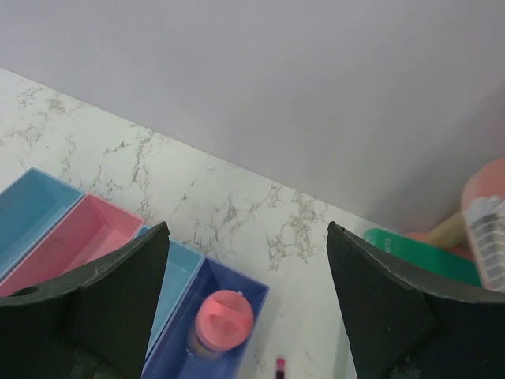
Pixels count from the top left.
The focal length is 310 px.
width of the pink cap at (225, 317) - 0.045 meters
